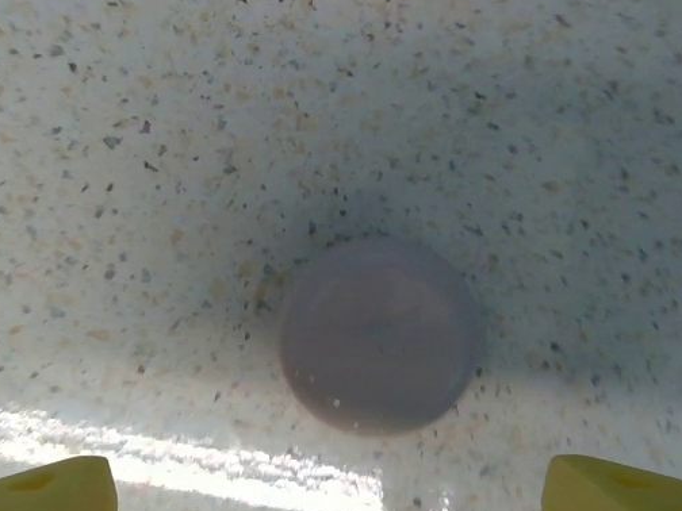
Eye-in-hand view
Depth of the point at (601,300) from the viewer in cm? Answer in JSON.
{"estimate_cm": 14.1}

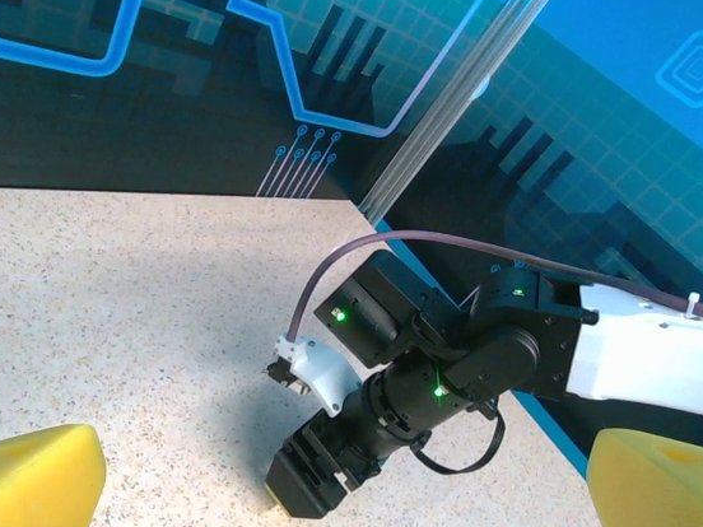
Depth of the point at (608,154) from the viewer in cm? Answer in JSON.
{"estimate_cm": 71.6}

